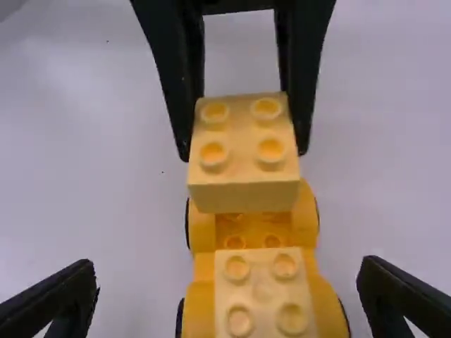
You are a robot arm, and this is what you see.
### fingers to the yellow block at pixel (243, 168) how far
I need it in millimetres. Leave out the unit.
38

